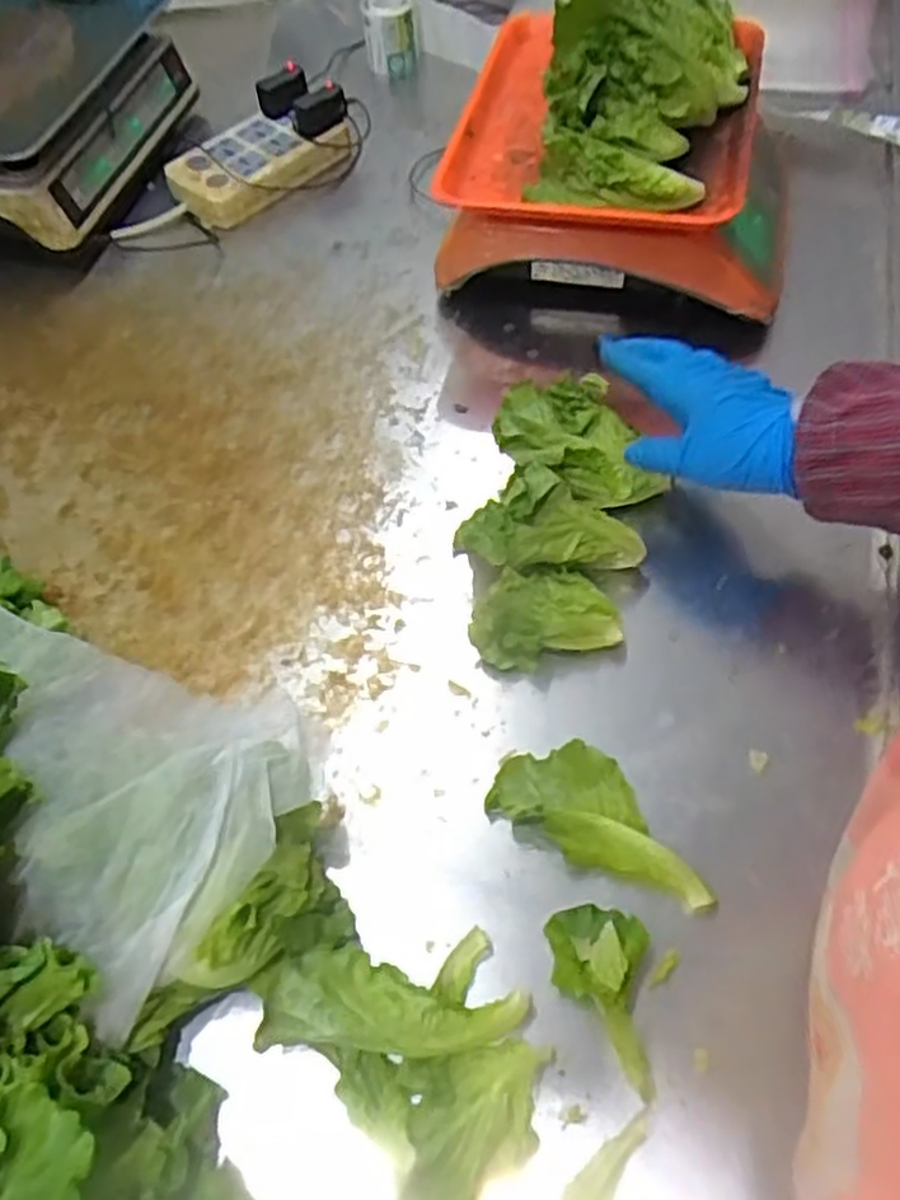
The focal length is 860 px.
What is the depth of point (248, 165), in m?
0.867
